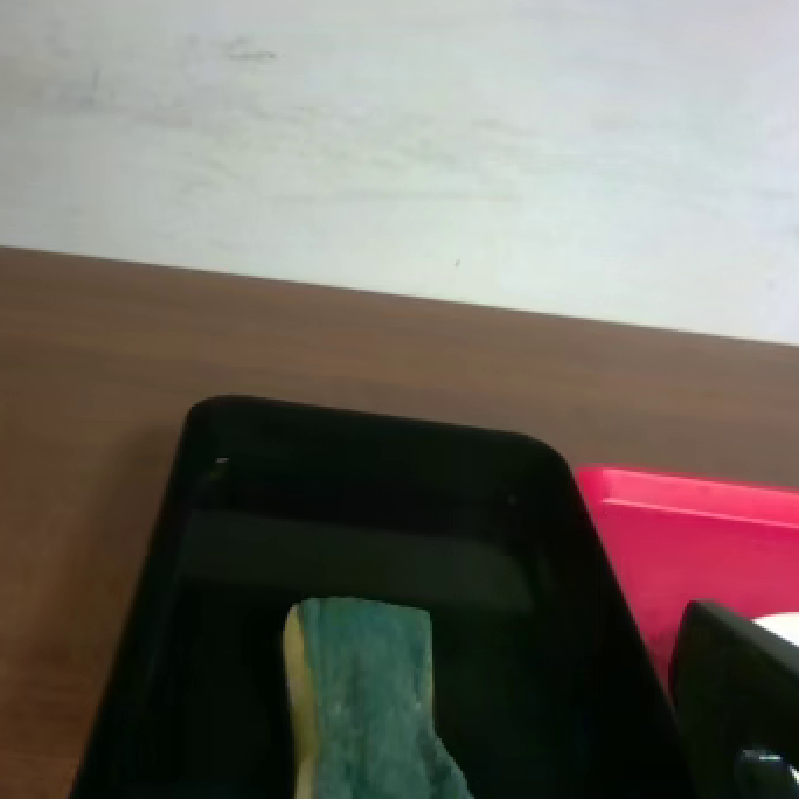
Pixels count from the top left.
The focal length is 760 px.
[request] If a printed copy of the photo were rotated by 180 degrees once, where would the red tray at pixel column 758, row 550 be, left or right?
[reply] Left
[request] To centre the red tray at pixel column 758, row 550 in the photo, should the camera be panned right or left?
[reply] Right
